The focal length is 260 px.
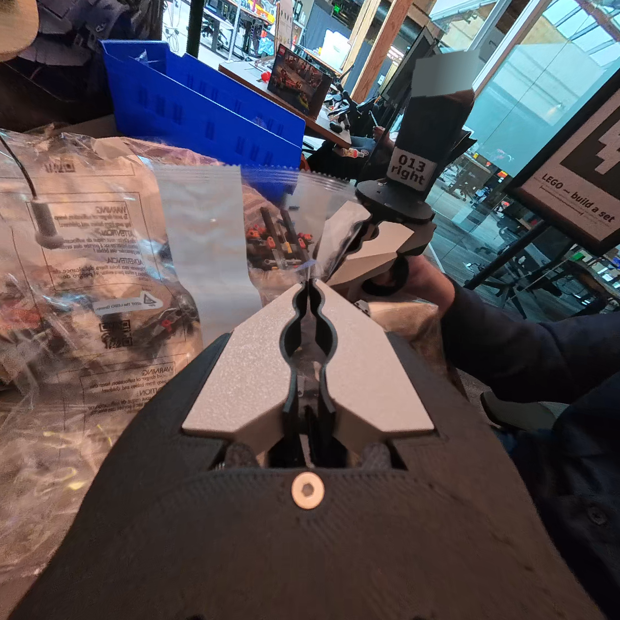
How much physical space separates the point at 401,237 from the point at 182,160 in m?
0.33

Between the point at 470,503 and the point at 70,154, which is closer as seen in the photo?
the point at 470,503

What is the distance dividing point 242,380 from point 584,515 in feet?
1.39

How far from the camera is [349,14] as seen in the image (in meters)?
4.79

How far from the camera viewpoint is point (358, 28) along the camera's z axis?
181.28 inches

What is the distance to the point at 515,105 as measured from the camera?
3.46 metres

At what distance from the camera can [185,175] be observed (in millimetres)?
133

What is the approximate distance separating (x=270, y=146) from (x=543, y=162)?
60.7 cm

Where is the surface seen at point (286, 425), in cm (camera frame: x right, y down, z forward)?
(-0.7, 3.3, 7.4)

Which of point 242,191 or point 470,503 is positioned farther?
point 242,191

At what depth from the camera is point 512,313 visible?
0.37 m

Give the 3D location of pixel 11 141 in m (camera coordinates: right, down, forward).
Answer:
(-0.258, -0.145, 0.225)

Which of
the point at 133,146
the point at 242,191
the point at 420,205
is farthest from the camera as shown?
the point at 133,146

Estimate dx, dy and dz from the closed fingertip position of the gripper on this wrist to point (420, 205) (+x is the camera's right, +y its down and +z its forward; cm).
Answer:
(10.0, -7.9, 8.5)

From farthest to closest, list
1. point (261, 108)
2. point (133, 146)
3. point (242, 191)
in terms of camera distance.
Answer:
point (261, 108)
point (133, 146)
point (242, 191)

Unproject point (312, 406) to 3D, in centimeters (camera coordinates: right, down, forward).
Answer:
(0.3, 8.9, 24.1)

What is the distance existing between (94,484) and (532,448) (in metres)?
0.52

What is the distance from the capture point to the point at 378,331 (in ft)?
0.31

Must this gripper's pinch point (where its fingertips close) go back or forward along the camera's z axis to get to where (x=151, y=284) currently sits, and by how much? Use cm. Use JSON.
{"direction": "forward", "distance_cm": 5.7}

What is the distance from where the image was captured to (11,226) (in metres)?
0.18

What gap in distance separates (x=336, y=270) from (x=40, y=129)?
16.84 inches

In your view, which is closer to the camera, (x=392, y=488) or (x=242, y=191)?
(x=392, y=488)

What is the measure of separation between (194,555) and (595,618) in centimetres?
6.1

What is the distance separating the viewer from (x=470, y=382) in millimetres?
1611

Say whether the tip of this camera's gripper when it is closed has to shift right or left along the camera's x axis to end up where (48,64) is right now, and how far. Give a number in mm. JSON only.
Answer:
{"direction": "left", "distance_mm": 306}

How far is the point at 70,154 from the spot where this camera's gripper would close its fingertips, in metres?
0.27

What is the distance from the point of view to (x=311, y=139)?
10.399 feet
